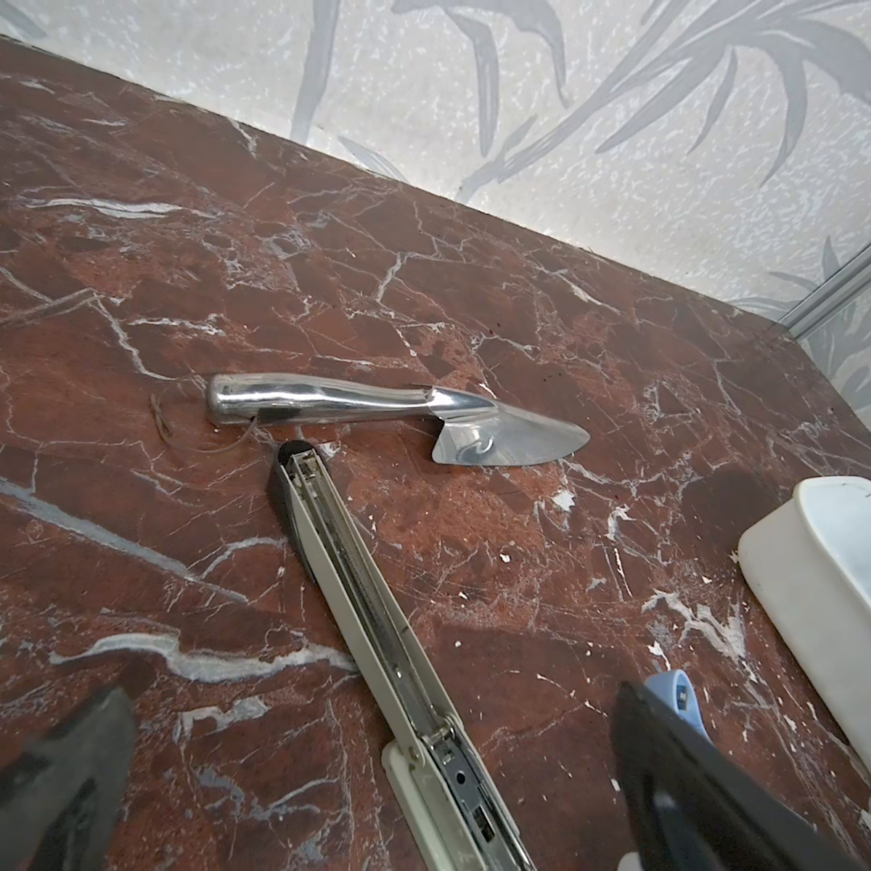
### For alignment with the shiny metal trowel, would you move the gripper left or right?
Right

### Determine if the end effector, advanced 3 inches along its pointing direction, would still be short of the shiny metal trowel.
Yes

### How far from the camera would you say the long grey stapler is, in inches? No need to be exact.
Around 9 inches

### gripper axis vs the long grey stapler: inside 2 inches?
No

